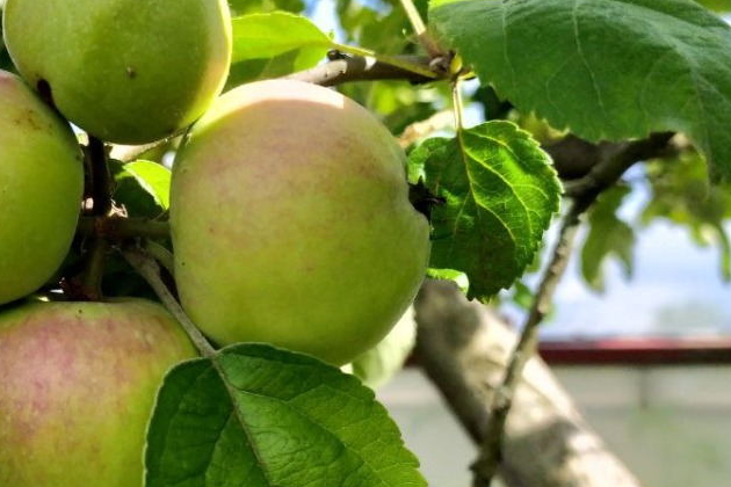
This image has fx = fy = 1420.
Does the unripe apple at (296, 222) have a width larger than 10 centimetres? No.
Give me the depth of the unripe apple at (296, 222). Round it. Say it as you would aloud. Thirty centimetres.
